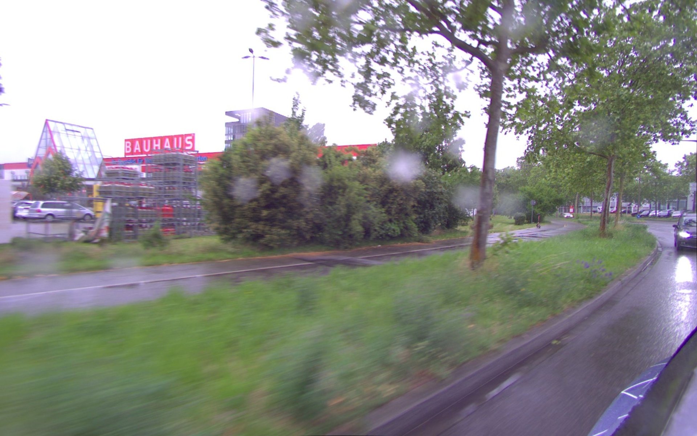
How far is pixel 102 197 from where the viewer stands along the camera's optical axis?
49.1ft

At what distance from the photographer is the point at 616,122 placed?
16.2 metres

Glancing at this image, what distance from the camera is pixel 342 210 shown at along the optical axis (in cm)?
1279

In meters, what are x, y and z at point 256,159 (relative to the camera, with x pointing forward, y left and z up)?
(11.32, 2.73, 1.63)

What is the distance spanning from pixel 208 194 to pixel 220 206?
556 millimetres

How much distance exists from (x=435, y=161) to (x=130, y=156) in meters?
56.8

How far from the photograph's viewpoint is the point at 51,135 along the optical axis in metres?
60.6

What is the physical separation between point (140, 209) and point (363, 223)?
10.3 metres

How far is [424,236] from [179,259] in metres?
10.1

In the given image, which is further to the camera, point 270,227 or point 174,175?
point 174,175

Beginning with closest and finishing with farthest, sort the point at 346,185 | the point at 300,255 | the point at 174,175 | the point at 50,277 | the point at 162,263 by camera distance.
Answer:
the point at 50,277 < the point at 162,263 < the point at 300,255 < the point at 346,185 < the point at 174,175

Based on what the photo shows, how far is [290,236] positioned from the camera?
465 inches

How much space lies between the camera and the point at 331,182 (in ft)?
45.3

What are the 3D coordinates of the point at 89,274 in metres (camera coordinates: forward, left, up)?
(7.48, 5.29, -1.21)

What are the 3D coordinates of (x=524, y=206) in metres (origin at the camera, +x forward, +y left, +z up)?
(45.24, -22.60, 0.93)

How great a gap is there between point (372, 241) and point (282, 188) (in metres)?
4.91

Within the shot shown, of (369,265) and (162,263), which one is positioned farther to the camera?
(162,263)

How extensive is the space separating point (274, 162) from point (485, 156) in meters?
6.21

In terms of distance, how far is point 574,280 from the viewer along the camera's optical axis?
704 cm

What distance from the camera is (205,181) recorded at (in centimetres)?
1073

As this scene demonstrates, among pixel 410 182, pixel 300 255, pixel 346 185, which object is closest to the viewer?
pixel 300 255

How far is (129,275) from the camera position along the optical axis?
8.31 metres

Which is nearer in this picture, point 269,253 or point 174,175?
point 269,253
